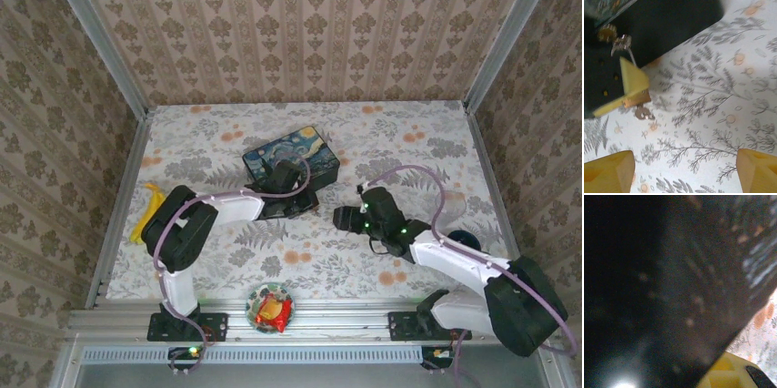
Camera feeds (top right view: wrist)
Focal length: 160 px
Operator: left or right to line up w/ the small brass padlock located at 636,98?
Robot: left
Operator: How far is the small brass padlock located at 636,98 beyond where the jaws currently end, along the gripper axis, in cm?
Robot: 8.4
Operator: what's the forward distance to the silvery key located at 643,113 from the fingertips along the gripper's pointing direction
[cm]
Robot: 8.8
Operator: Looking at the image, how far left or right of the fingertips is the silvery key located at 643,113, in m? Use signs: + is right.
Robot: -0.046
